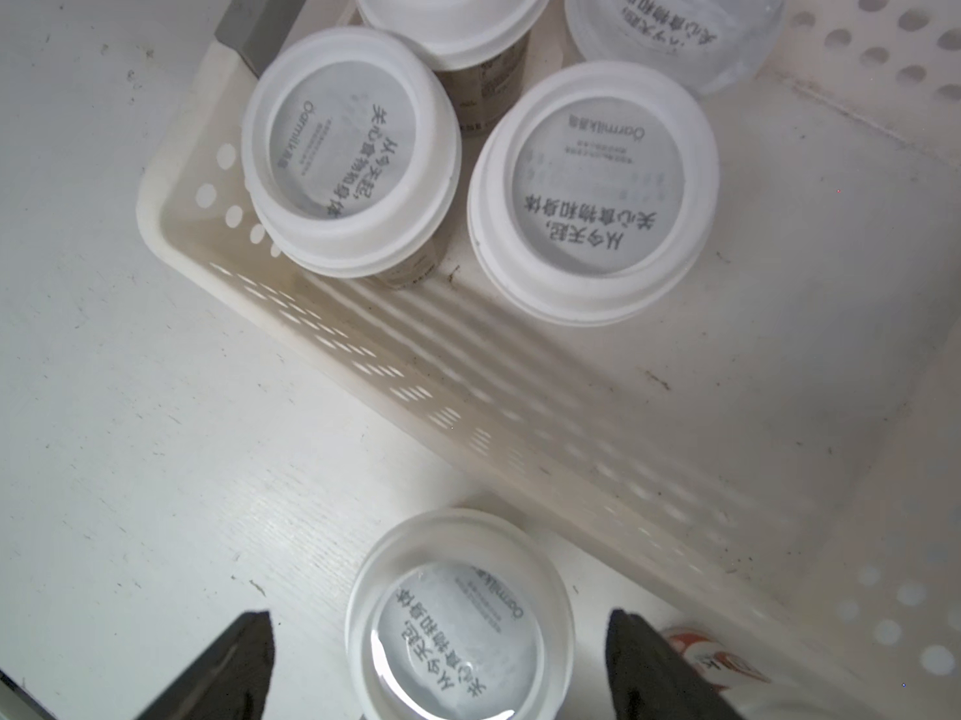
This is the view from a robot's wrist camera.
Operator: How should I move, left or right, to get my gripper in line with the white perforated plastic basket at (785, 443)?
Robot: right
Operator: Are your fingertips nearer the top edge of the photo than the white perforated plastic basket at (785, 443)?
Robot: no
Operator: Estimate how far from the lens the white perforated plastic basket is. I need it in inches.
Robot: 7.4
